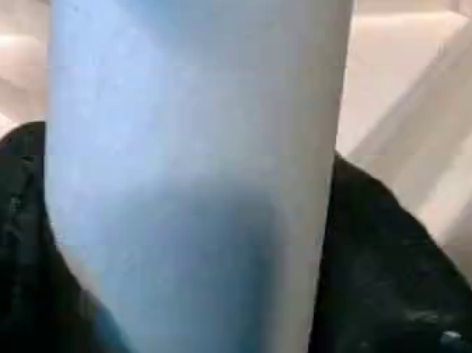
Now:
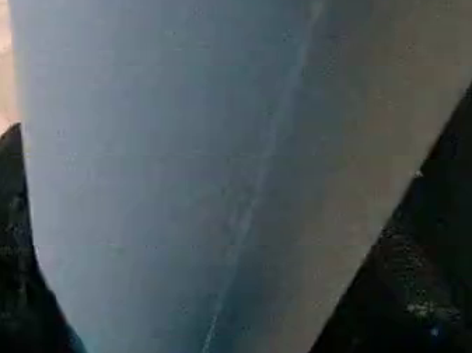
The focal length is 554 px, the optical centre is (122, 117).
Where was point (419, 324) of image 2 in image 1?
on the gripper
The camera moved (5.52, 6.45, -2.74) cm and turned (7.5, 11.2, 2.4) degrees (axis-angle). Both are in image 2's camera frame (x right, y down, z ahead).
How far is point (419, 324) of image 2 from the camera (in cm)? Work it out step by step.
Match in image 1: it moves with the camera, so can't triangulate
Estimated depth ≈ 6.3 cm
